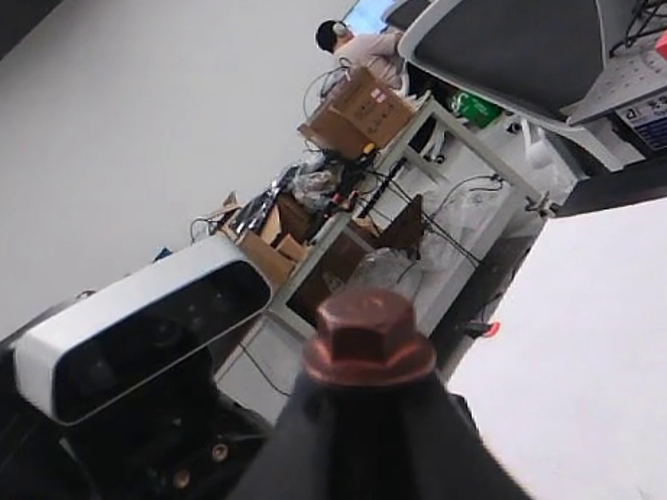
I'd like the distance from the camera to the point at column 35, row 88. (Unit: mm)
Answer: Close to 3467 mm.
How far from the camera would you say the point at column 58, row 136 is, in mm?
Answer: Maybe 3462 mm.
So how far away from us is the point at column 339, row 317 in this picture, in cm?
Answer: 10.1 cm.
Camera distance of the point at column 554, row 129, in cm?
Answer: It's roughly 132.6 cm from the lens.
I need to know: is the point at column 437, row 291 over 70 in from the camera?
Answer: yes
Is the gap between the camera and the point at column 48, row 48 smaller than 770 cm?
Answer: yes
